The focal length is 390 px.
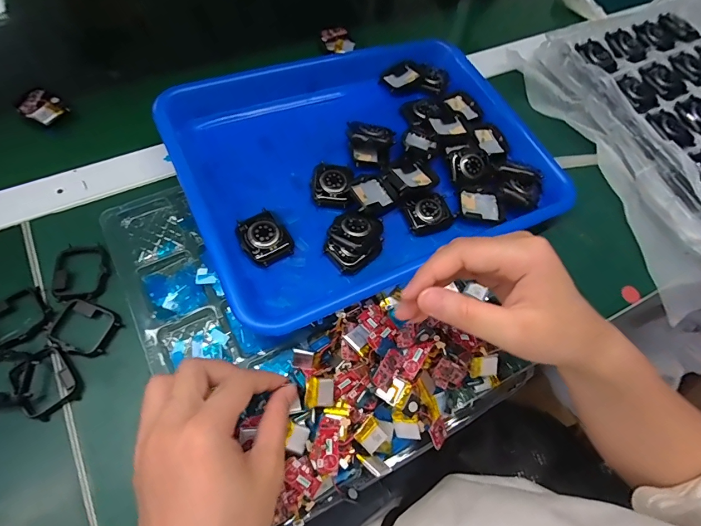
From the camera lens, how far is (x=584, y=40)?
0.417 meters

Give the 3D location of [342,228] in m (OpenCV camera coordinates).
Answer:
(-0.007, -0.028, 0.312)

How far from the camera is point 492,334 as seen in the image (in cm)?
21.8

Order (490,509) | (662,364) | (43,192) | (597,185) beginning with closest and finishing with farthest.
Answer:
(490,509) < (43,192) < (597,185) < (662,364)

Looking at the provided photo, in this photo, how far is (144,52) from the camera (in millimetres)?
1001

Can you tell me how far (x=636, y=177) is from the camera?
399mm

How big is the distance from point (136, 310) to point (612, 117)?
47.7 cm

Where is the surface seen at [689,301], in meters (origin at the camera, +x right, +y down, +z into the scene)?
(0.318, 0.036, 0.369)

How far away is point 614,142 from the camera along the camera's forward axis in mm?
411

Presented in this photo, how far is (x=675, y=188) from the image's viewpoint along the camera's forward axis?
36.8 cm

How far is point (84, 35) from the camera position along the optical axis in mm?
882

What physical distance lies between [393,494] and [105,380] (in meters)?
0.302

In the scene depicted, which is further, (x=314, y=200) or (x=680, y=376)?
(x=680, y=376)

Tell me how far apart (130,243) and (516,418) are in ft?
1.317

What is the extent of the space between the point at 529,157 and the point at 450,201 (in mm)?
104

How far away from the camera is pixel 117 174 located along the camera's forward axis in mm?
357

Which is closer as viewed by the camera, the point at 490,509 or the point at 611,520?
the point at 611,520

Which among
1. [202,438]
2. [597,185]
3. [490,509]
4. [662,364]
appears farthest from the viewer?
[662,364]

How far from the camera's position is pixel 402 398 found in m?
0.268

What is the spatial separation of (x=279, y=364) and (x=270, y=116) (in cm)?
23.3

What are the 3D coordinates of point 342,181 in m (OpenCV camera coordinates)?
(-0.008, -0.071, 0.340)

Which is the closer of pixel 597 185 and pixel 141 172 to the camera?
pixel 141 172

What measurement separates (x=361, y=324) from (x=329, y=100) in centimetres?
23.2
